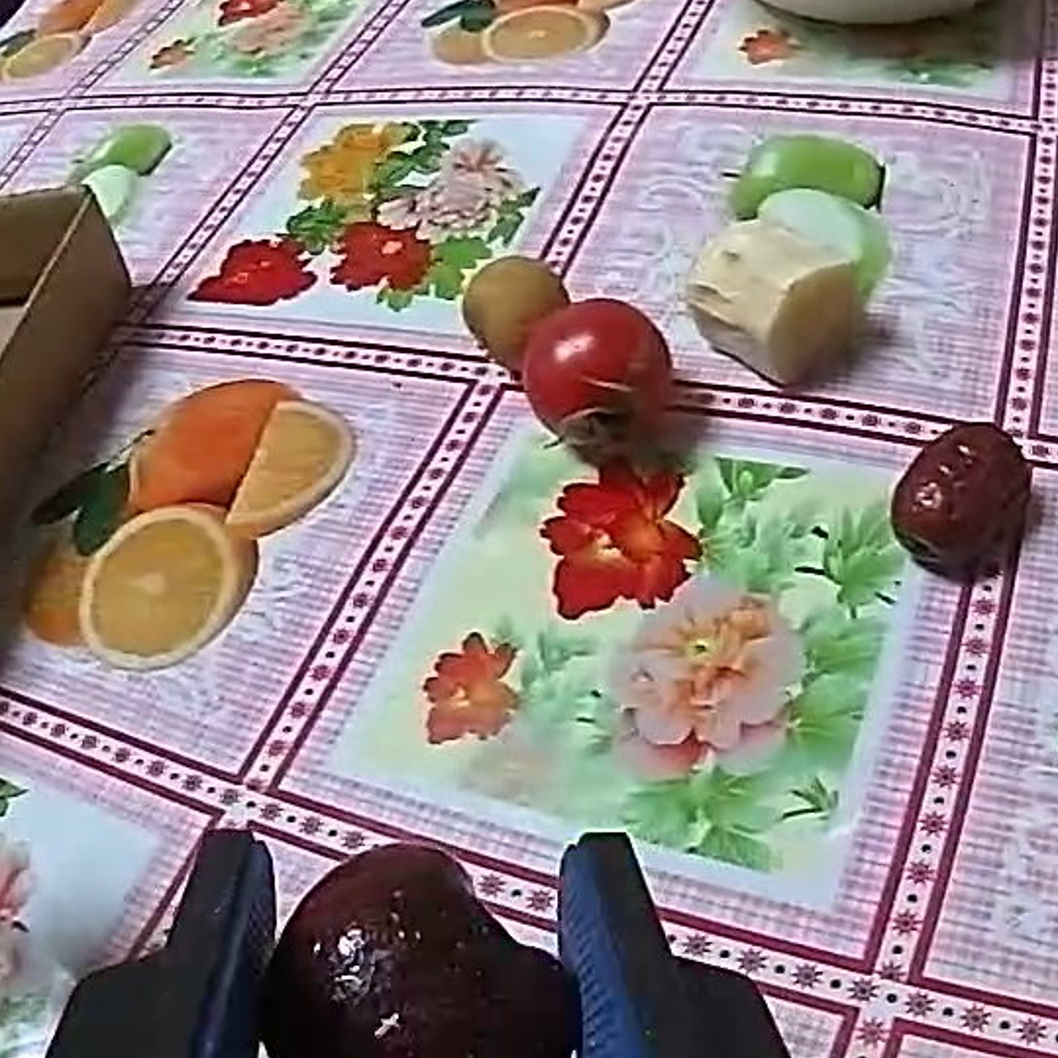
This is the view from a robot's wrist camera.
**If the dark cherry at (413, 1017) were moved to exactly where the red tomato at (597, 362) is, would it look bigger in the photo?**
no

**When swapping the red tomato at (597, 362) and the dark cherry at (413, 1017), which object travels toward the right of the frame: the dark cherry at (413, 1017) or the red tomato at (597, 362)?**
the dark cherry

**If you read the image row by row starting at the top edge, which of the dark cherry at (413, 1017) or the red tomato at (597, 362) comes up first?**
the red tomato

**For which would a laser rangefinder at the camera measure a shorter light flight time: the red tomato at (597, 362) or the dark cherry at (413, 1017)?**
the dark cherry

